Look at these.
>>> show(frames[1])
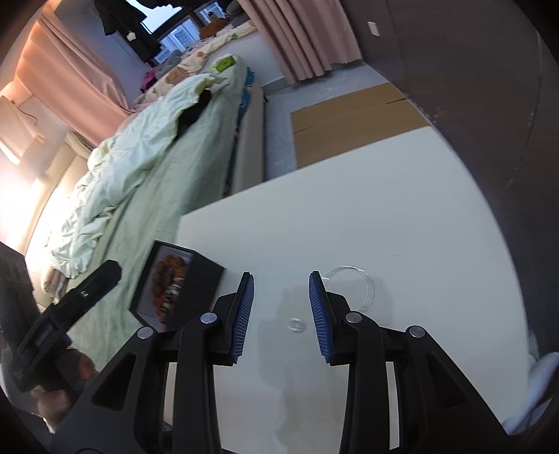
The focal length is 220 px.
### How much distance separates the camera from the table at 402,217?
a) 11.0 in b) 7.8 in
b

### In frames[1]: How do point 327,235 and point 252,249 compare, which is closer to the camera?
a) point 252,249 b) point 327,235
b

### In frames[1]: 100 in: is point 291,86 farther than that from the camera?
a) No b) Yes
a

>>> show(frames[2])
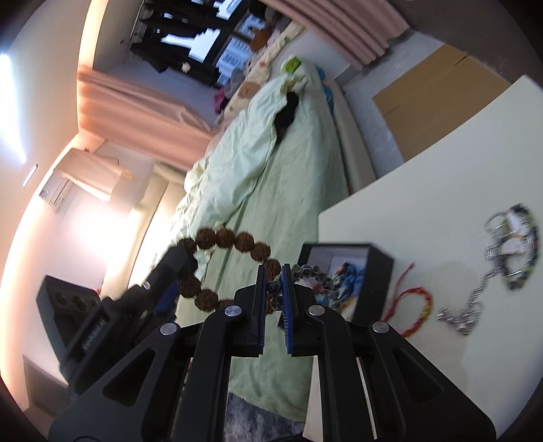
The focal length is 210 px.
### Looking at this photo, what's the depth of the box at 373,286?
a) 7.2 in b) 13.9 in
a

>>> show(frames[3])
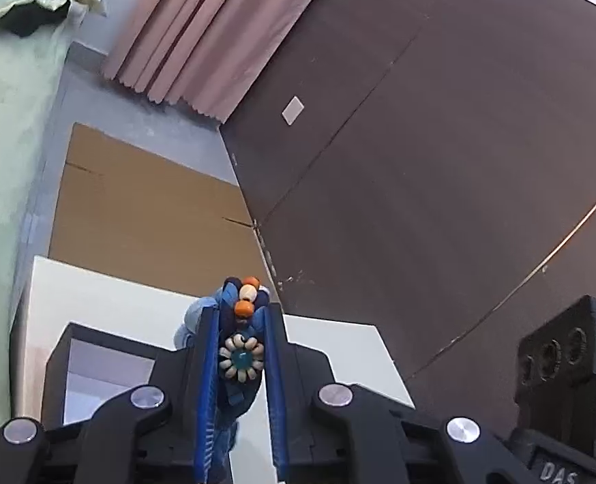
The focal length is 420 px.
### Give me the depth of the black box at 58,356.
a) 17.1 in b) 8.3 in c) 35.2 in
b

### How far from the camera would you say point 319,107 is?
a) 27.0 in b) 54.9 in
b

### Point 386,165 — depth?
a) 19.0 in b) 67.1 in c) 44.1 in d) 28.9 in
c

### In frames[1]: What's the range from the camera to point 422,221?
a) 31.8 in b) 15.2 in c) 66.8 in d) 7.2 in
d

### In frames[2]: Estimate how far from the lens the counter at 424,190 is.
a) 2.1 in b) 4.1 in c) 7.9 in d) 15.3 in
c

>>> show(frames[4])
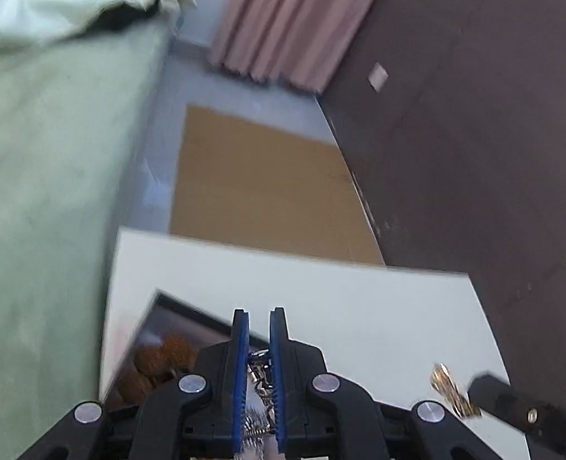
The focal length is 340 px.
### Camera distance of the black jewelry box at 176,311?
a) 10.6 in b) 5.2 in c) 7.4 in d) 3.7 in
c

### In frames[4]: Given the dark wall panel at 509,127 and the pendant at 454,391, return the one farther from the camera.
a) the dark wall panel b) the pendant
a

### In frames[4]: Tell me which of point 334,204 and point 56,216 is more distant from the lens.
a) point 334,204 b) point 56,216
a

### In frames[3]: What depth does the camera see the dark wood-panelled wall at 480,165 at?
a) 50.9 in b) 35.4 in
b

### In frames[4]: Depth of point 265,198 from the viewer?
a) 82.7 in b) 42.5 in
b

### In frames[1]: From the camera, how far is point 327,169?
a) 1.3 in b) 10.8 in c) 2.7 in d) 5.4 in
b

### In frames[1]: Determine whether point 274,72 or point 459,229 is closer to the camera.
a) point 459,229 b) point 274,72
a

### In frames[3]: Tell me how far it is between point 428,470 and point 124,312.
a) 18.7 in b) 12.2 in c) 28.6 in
b

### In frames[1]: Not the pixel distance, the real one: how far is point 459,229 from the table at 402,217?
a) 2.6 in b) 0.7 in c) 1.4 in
a

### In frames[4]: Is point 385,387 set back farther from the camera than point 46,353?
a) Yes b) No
a

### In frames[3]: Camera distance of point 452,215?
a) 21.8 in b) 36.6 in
b

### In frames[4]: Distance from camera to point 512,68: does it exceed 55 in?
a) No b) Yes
a

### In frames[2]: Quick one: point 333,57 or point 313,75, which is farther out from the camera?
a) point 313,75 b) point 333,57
b

